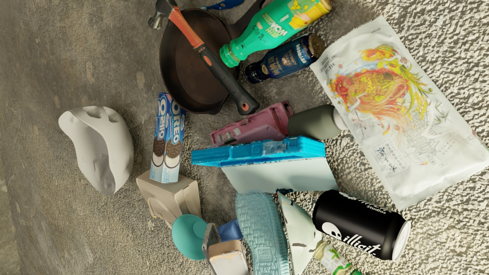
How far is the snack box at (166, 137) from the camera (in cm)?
89.3
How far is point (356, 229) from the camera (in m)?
0.562
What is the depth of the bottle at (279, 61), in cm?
64.6
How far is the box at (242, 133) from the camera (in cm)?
73.1
